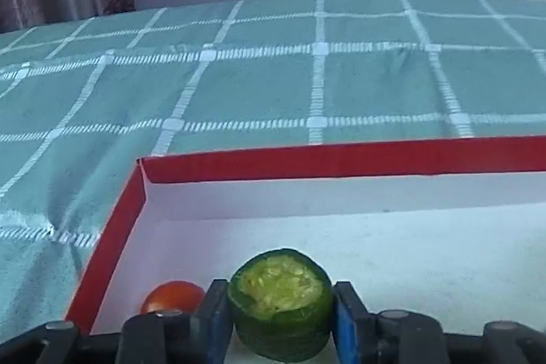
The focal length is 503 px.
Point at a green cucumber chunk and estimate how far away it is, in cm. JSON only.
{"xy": [281, 315], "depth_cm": 13.3}
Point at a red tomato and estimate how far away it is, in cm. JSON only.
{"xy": [171, 298], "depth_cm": 16.7}
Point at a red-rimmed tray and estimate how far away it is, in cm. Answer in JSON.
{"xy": [364, 152], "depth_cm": 21.6}
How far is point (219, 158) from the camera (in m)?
0.220
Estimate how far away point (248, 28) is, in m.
0.455
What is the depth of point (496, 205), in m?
0.220
